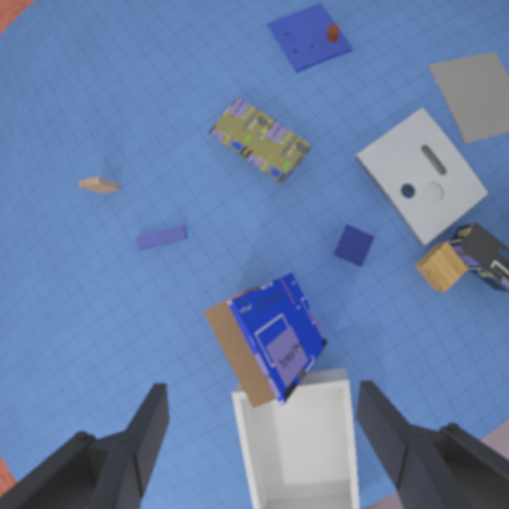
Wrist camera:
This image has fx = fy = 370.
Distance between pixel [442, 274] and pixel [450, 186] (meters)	0.096
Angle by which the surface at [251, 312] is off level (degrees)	75
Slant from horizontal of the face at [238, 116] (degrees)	0
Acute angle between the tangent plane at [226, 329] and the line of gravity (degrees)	90
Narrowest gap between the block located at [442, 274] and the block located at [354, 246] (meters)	0.057
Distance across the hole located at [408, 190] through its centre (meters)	0.017
